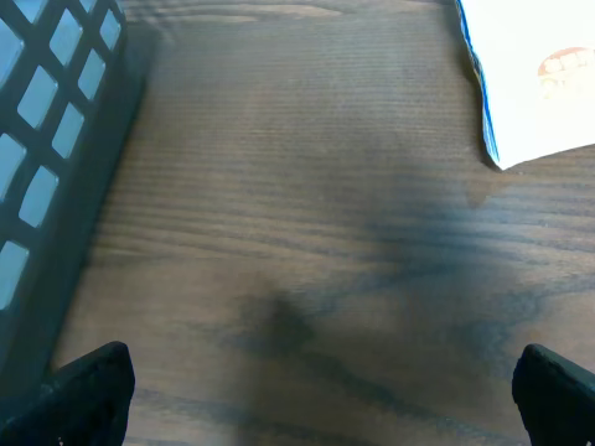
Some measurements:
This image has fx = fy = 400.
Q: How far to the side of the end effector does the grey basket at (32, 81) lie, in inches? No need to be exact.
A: Left: 5 in.
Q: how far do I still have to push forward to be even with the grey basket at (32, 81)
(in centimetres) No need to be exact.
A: About 10 cm.
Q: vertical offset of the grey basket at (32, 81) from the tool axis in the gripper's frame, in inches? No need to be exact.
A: Up: 2 in.
